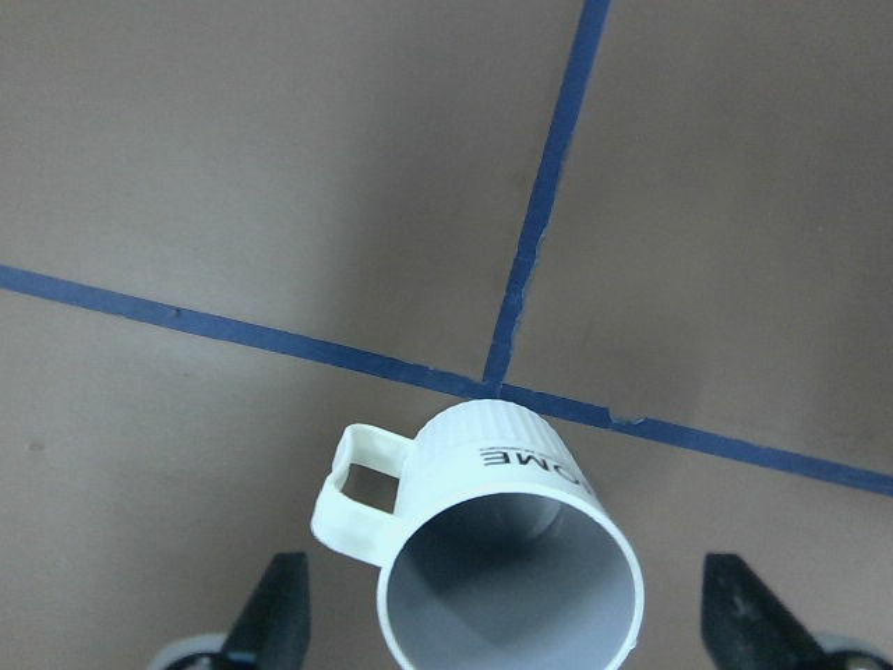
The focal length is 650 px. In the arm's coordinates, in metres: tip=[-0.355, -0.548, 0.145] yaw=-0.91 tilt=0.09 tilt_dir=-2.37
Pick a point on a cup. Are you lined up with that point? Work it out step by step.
Cup: pixel (509, 572)
Going straight down, the gripper lands at: (486, 479)
Gap right in the picture ≈ 0.014 m
Gap up in the picture ≈ -0.065 m
Picture right, in the arm's axes = (cos(yaw), sin(yaw)) = (cos(-0.91), sin(-0.91)) = (0.614, -0.790)
Picture up, in the arm's axes = (-sin(yaw), cos(yaw)) = (0.790, 0.614)
Move = gap right · picture right + gap up · picture up = 0.014 · (0.614, -0.790) + (-0.065) · (0.790, 0.614) = (-0.043, -0.051) m
New position = tip + move = (-0.355, -0.548) + (-0.043, -0.051) = (-0.398, -0.599) m
Length of the move = √((-0.043)² + (-0.051)²) = 0.067 m
Lined up (within 0.02 m)? 0.067 ≥ 0.02, so no
